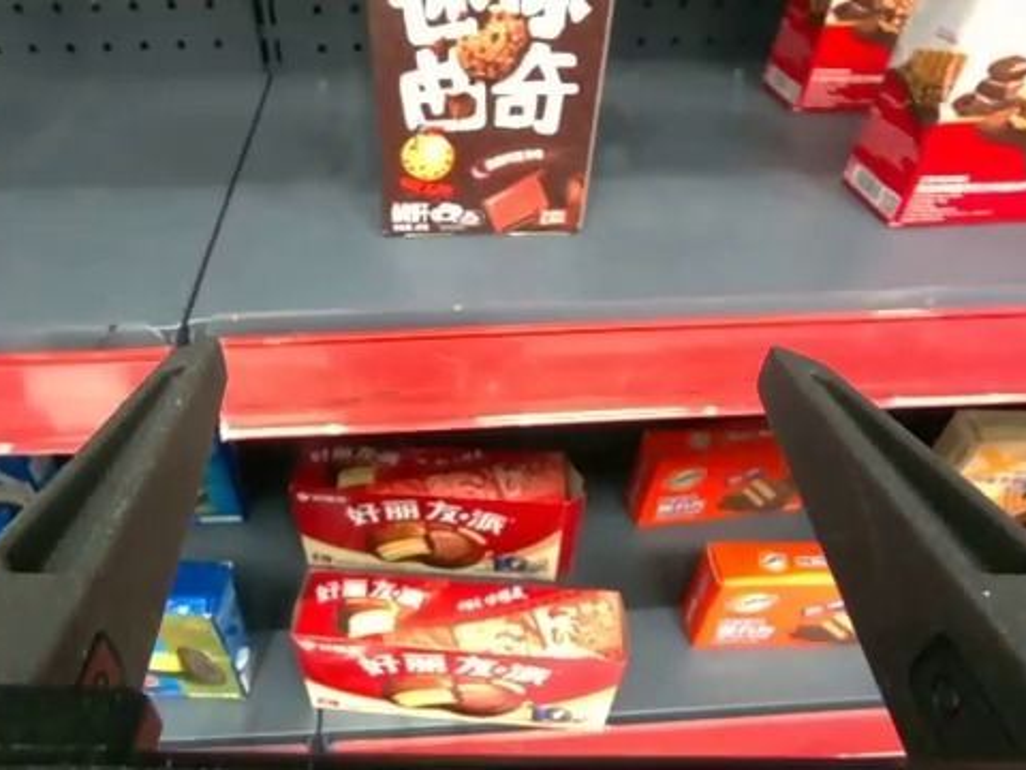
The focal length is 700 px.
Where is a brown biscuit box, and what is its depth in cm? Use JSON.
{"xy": [486, 65], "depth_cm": 27.3}
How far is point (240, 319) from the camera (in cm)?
27.8
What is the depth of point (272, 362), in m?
0.274
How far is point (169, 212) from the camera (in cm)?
34.6
